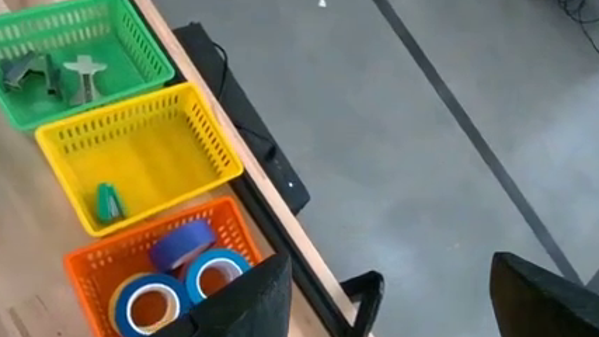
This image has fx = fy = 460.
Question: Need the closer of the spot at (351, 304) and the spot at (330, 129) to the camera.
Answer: The spot at (351, 304) sits closer.

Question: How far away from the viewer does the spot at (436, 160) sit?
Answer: Looks like 175 centimetres.

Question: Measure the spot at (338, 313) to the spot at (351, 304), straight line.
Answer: That's roughly 3 centimetres.

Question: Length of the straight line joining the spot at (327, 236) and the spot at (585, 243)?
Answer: About 122 centimetres, straight-line.

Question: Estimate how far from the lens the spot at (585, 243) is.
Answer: The depth is 184 centimetres.

